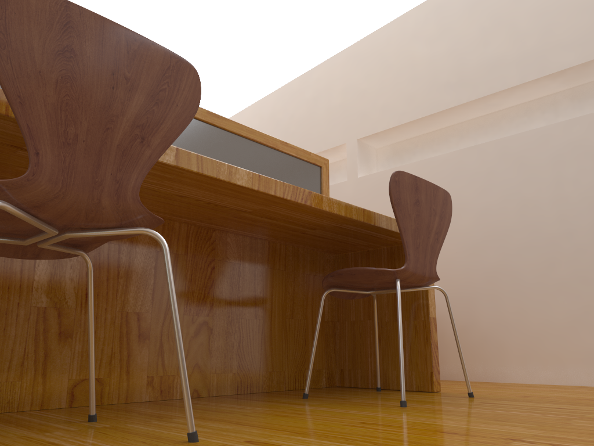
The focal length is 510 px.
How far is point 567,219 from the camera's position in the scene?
2361mm

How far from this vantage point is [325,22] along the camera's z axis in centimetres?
390

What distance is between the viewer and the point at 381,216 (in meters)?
1.78

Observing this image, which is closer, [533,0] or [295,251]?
[295,251]

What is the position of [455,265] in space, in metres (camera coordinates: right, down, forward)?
(0.83, 0.22, 2.70)

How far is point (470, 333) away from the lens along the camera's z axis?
2579mm

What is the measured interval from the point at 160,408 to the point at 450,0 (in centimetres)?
275

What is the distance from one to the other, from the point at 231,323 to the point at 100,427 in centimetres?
80

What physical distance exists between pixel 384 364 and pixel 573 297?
0.96m

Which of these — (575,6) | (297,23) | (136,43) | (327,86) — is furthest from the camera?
(297,23)

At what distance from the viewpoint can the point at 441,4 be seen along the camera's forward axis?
10.0 feet

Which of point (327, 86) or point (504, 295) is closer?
point (504, 295)

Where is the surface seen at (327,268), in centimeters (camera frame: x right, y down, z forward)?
(13, 19, 223)

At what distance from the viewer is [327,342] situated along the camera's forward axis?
7.05ft

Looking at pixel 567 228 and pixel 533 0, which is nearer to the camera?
pixel 567 228

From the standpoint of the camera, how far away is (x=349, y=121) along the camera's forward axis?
339 cm

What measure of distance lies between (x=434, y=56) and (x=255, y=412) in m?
2.45

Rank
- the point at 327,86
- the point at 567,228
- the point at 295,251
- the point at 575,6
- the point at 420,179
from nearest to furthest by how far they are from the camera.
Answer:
the point at 420,179
the point at 295,251
the point at 567,228
the point at 575,6
the point at 327,86

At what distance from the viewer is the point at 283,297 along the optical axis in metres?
2.01

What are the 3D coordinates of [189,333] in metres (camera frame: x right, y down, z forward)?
(-0.35, 0.36, 1.66)

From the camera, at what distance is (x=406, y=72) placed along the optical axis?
3.14 metres

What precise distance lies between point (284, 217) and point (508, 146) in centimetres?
153

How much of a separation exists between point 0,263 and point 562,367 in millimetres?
2214
